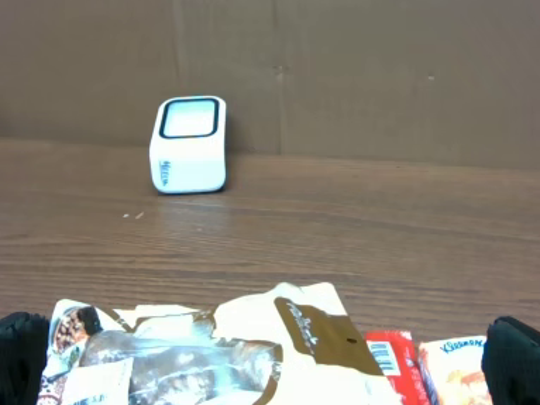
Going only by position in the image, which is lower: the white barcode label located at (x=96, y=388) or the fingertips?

the white barcode label located at (x=96, y=388)

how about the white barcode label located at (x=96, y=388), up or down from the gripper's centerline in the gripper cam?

down

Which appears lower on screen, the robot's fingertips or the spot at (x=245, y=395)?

the spot at (x=245, y=395)

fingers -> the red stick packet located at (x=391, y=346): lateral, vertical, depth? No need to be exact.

right by 3 inches, then down by 7 inches, then forward by 7 inches

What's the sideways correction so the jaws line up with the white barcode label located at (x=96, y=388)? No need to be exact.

left by 4 inches

